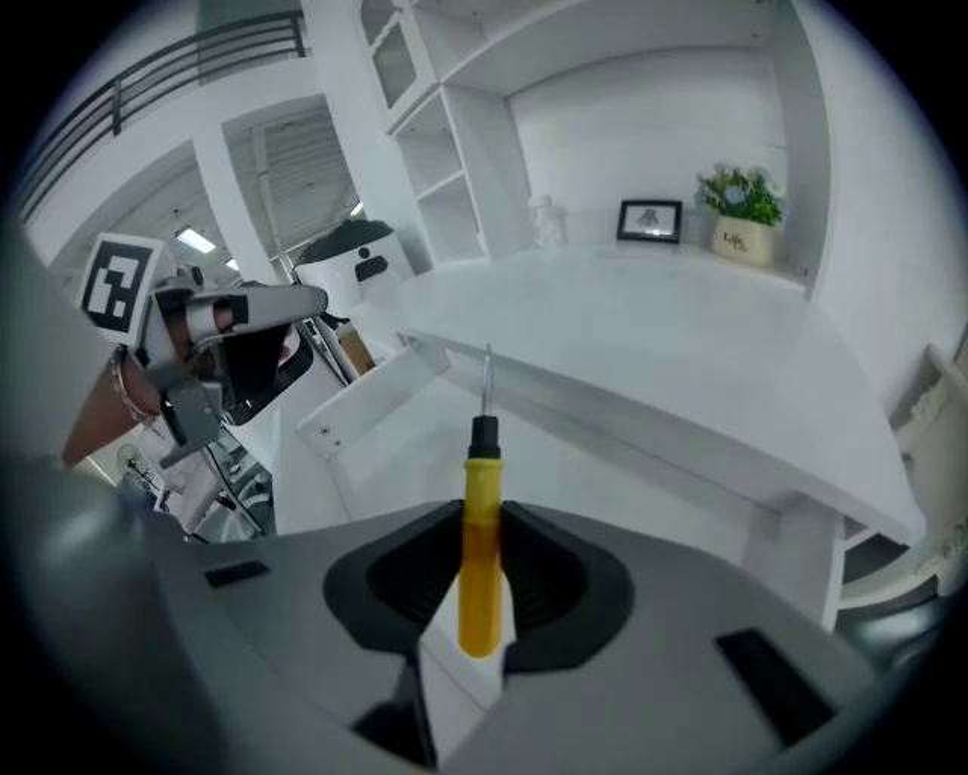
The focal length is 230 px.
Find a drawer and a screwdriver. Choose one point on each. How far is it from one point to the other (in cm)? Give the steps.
Drawer: at (374, 395), depth ≈ 35.0 cm
Screwdriver: at (480, 563), depth ≈ 9.3 cm
Offset in the image plane ≈ 19.6 cm
Depth offset = 35.0 − 9.3 = 25.7 cm
Total distance = √(offset in the image plane² + depth offset²) = √(19.6² + 25.7²) = 32.3 cm
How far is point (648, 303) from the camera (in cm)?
20.6
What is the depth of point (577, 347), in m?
0.174
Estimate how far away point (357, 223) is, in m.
0.826
